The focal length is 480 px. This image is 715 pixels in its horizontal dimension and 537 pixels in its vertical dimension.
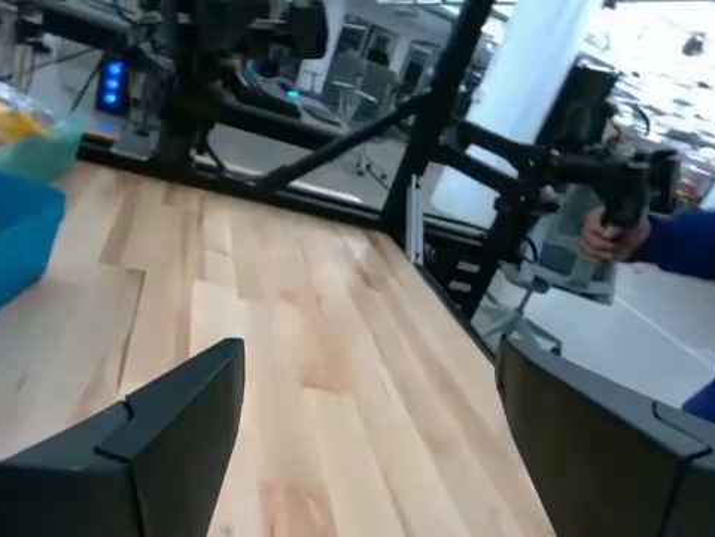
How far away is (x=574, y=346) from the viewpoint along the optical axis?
3.017 meters

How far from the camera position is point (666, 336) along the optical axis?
3.787 metres

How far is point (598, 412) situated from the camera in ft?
0.246

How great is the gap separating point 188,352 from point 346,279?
0.262m

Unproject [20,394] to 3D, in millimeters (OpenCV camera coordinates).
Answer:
(-201, 75, 274)

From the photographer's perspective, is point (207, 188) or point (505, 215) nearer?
point (207, 188)

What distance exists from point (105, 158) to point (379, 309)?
436 millimetres

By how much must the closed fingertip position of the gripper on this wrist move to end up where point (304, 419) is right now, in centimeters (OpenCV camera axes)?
(-4.3, 8.9, 23.5)

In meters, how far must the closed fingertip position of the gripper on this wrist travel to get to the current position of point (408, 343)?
0.400

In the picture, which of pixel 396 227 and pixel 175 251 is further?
pixel 396 227

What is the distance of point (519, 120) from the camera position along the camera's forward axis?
175.44 inches

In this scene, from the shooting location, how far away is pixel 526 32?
4268mm

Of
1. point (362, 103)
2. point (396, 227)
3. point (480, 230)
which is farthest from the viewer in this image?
point (362, 103)

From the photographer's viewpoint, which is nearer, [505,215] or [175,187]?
[175,187]

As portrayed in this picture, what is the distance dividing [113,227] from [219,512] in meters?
0.354

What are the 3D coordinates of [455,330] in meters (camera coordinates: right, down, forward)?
(0.114, 0.073, 0.574)

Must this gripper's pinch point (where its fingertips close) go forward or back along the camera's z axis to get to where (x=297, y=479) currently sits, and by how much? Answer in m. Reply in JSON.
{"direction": "forward", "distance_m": 0.184}

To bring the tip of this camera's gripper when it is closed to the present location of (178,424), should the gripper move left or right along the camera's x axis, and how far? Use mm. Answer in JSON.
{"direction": "left", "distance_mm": 30}

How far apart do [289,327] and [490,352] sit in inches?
9.20

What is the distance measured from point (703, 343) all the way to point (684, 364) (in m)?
0.454

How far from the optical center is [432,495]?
1.058ft

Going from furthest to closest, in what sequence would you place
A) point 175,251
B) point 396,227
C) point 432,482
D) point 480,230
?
point 480,230
point 396,227
point 175,251
point 432,482

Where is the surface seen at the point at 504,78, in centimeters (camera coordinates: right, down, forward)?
(133.1, -173.3, 447.9)

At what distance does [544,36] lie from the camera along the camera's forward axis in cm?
418.9

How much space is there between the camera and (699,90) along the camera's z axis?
13.456ft

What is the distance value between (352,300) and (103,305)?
0.261 metres

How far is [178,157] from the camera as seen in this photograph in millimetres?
686
